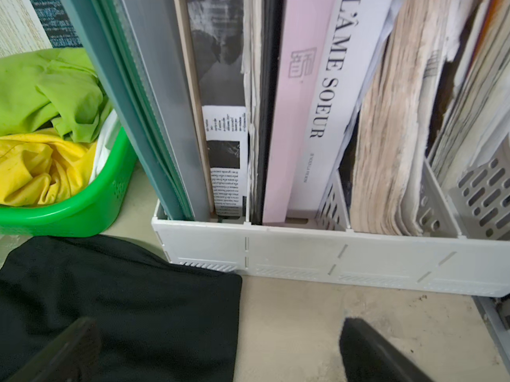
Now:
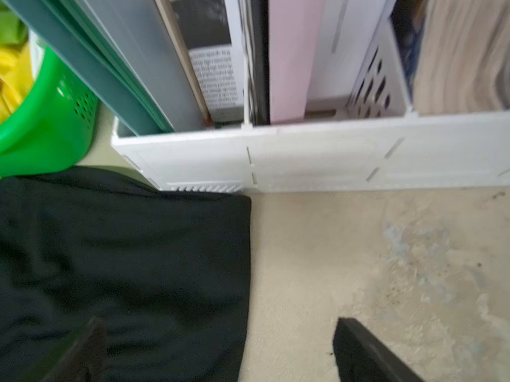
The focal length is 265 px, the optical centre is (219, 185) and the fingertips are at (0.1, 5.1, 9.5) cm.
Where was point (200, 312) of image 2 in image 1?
[190, 372]
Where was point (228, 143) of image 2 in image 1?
[233, 233]
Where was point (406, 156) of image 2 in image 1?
[351, 258]
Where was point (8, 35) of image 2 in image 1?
[86, 137]
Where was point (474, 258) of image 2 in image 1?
[408, 345]
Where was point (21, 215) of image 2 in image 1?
[45, 270]
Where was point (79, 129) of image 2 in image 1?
[112, 208]
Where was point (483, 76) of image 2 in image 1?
[387, 214]
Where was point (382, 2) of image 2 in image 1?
[333, 161]
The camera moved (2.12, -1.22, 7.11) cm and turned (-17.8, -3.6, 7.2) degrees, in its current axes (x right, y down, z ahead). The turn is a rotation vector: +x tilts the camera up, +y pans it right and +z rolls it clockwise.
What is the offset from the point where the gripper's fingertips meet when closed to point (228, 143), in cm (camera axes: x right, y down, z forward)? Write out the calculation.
In image 1: (233, 233)
Lens distortion: small
Without the rotation = (233, 233) rotated by (17.8, 3.6, -7.2) degrees = (250, 147)
Parallax in x = 250 − 228 = 22 px
Pixels from centre = 250 − 219 = 31 px
Depth = (focal length × move right − pixels from centre × move ahead) ÷ parallax = (265 × 2.12 − 31 × 7.11) ÷ 22 = (561.8 − 220.41) ÷ 22 = 341.39 ÷ 22 = 15.5 cm
Right of the camera ≈ 0.5 cm
Down from the camera ≈ -2.3 cm
Offset = (right, down, depth) − fingertips = (0.5, -2.3, 15.5) − (0.1, 5.1, 9.5) = (0.4, -7.4, 6.0) cm
Between the fingers? no
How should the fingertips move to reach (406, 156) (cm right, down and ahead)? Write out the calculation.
In image 1: (351, 258)
Lens distortion: small
Without the rotation = (351, 258) rotated by (17.8, 3.6, -7.2) degrees = (372, 157)
Parallax in x = 372 − 406 = -34 px
Pixels from centre = 372 − 219 = 153 px
Depth = (focal length × move right − pixels from centre × move ahead) ÷ parallax = (265 × 2.12 − 153 × 7.11) ÷ (-34) = (561.8 − 1087.83) ÷ (-34) = -526.03 ÷ (-34) = 15.5 cm
Right of the camera = (x − centre x) × depth ÷ focal length = (406 − 219) × 15.5 ÷ 265 = 10.9 cm
Down from the camera = (y − centre y) × depth ÷ focal length = (156 − 185) × 15.5 ÷ 265 = -1.7 cm
Offset = (right, down, depth) − fingertips = (10.9, -1.7, 15.5) − (0.1, 5.1, 9.5) = (10.8, -6.8, 6.0) cm
Between the fingers? no
